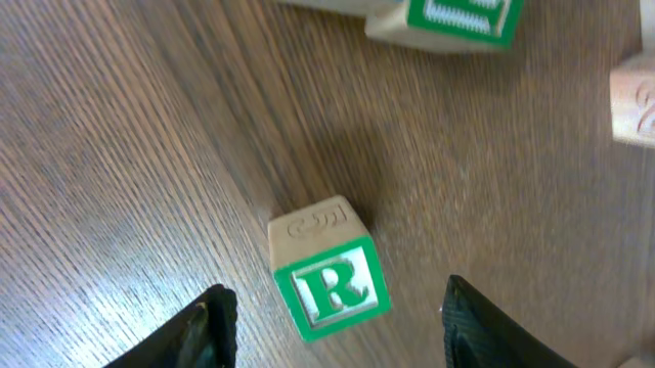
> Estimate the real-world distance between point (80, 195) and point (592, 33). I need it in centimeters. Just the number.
18.8
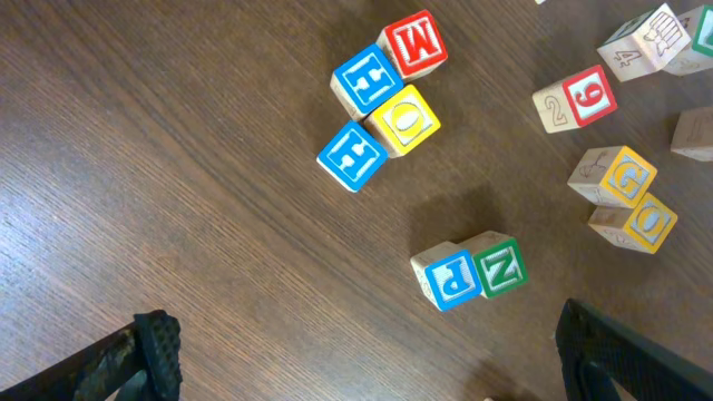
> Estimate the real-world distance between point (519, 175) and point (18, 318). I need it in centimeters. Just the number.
32.9
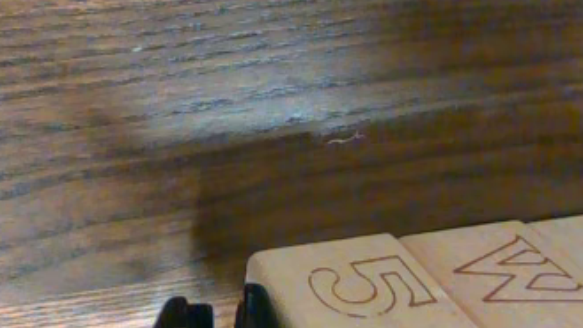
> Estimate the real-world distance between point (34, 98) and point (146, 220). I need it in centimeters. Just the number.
2.8
